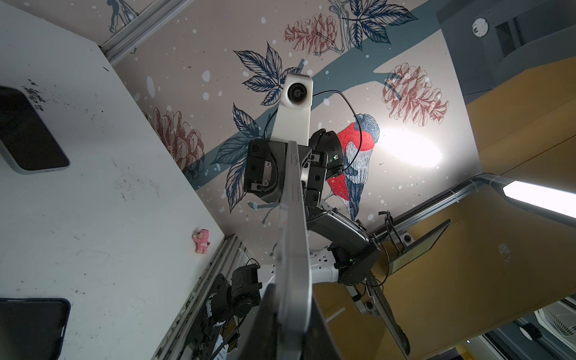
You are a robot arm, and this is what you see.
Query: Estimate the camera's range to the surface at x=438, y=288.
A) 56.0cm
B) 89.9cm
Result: B
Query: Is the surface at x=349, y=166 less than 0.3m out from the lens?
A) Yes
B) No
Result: B
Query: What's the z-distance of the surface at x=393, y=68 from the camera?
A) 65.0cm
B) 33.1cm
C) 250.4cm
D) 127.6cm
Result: A
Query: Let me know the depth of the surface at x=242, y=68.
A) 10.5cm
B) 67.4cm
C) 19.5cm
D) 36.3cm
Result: B
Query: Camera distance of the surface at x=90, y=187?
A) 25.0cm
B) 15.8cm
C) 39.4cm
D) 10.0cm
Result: C
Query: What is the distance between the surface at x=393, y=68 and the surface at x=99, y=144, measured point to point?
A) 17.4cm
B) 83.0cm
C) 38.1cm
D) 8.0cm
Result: B
